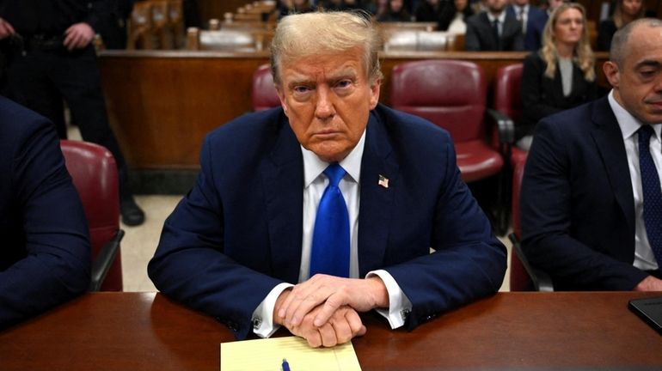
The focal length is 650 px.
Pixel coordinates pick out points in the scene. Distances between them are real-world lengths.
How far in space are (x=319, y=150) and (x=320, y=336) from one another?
432mm

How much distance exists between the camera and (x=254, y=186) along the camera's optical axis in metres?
1.57

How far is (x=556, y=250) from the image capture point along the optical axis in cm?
192

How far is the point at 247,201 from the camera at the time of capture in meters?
1.56

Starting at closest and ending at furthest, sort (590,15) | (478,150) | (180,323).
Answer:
(180,323) → (478,150) → (590,15)

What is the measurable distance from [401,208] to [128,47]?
21.0 ft

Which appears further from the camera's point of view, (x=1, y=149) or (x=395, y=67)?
(x=395, y=67)

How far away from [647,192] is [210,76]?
115 inches

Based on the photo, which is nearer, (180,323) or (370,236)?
(180,323)

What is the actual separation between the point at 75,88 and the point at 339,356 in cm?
303

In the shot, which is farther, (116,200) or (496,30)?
(496,30)

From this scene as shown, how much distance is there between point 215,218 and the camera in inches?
62.3

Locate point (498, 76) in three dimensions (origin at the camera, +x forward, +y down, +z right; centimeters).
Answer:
(410, -69, 105)

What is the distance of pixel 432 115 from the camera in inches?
155

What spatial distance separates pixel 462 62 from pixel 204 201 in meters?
2.75

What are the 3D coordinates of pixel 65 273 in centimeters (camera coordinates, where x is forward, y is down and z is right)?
(142, 19, -57)

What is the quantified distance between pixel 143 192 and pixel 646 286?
3.42 meters

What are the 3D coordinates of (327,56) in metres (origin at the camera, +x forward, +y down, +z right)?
(1.37, -0.27, -0.01)

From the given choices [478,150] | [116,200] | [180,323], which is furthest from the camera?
[478,150]

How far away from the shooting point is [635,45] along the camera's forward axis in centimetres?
192

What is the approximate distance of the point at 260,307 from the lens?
1306 millimetres

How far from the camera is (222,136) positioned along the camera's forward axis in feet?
5.30

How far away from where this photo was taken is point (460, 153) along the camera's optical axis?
380 centimetres
